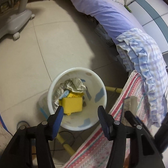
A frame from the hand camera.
1. Where along the depth axis is the yellow sponge at column 72, row 105, counting from the camera?
~30.0 centimeters
2. depth of the white bin at column 77, row 98 relative to the striped rug at column 97, row 145, how much more
~11.2 centimeters
3. What's the distance from my viewpoint to the spot at column 59, row 148?
~43.5 centimeters
4. Which one is farther, camera-wise: the spot at column 44, row 109 or the spot at column 112, row 79?
the spot at column 112, row 79
5. depth from camera for the spot at column 132, row 135
~6.0 centimeters
6. Is the spot at column 25, row 116 set back farther from the camera than the spot at column 59, row 22? Yes or no?
no
7. Is the spot at column 50, row 111 more distant from the camera than 8 centimeters? Yes or no?
yes
